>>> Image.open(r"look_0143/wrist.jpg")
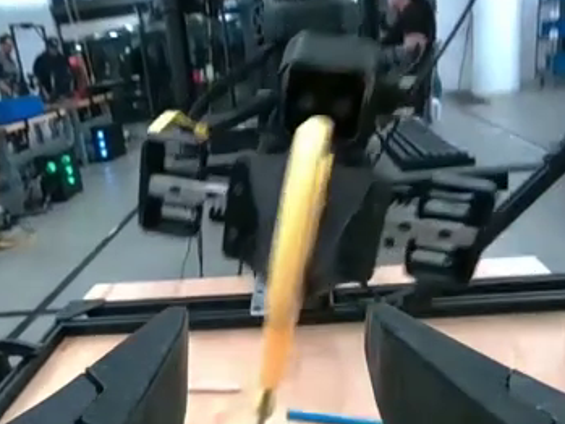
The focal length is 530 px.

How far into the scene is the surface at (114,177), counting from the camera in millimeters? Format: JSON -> {"result_mm": 5530}
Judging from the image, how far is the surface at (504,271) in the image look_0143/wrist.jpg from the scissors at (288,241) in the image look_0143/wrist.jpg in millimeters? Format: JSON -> {"result_mm": 716}
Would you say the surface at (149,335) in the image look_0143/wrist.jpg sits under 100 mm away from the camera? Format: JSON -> {"result": true}
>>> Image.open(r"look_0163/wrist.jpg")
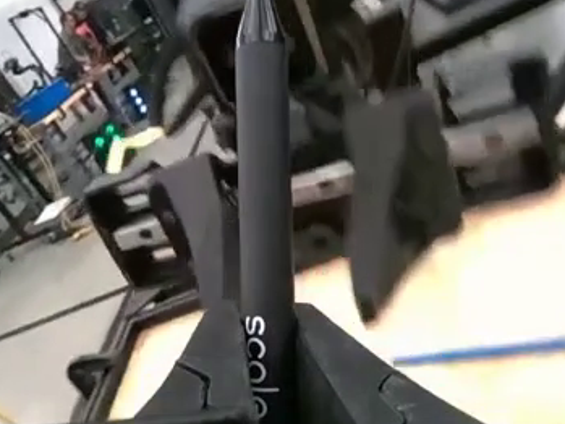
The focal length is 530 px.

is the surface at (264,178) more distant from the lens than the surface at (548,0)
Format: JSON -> {"result": false}
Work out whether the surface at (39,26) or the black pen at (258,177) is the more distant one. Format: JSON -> {"result": "surface at (39,26)"}
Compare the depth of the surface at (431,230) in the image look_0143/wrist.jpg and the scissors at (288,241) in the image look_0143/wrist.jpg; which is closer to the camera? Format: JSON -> {"result": "scissors at (288,241) in the image look_0143/wrist.jpg"}
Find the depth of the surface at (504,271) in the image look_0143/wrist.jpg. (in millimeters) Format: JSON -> {"result_mm": 824}
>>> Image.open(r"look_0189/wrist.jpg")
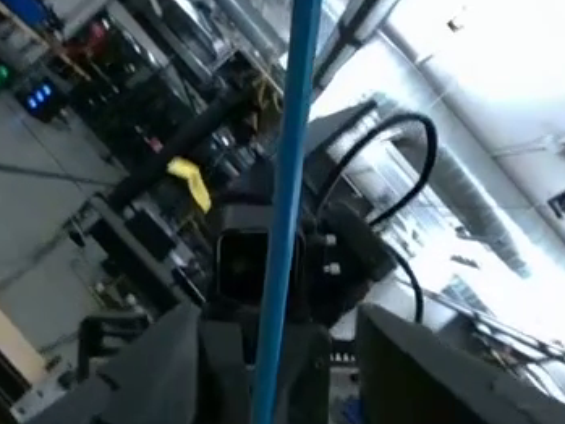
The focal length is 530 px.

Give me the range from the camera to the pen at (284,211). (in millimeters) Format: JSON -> {"result_mm": 161}
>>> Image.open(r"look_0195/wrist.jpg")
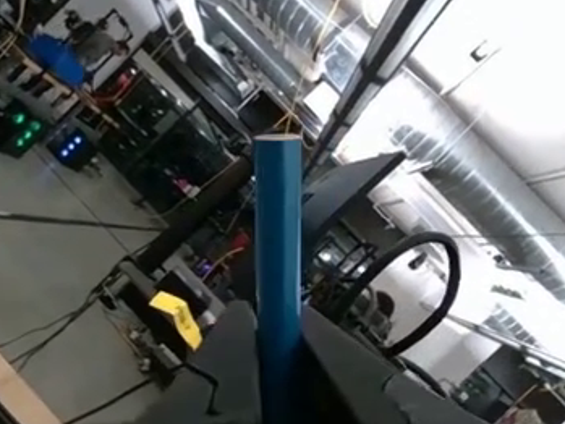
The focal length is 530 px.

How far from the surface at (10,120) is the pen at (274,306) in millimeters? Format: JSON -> {"result_mm": 5076}
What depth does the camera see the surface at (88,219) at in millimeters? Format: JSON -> {"result_mm": 4935}
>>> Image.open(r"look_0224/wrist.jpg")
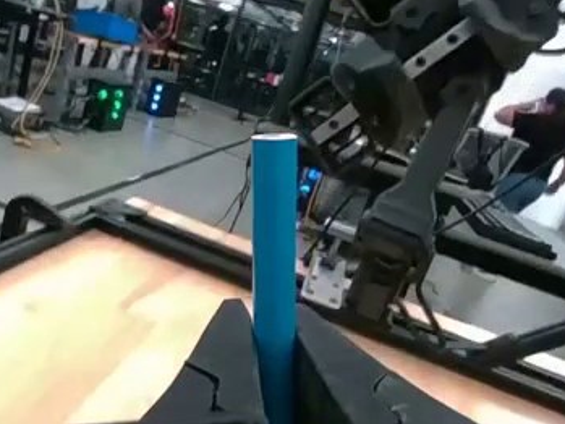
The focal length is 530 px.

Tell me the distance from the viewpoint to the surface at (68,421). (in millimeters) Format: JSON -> {"result_mm": 342}
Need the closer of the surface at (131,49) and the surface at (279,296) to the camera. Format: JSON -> {"result": "surface at (279,296)"}
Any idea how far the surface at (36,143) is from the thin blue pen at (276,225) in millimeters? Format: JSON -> {"result_mm": 4303}
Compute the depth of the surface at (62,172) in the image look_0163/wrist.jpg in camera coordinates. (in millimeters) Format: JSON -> {"result_mm": 4644}
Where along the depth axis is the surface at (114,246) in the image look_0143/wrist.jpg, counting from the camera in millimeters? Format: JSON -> {"result_mm": 3641}
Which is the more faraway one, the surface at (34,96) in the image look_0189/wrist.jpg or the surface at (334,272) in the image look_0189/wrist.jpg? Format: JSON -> {"result": "surface at (34,96) in the image look_0189/wrist.jpg"}
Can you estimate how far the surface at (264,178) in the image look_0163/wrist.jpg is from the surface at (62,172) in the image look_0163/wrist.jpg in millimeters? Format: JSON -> {"result_mm": 4986}
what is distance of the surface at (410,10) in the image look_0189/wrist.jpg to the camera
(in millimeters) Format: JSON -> {"result_mm": 4158}
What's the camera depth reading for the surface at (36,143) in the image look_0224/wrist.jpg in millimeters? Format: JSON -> {"result_mm": 3905}
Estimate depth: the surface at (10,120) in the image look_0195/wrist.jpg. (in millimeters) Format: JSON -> {"result_mm": 4467}
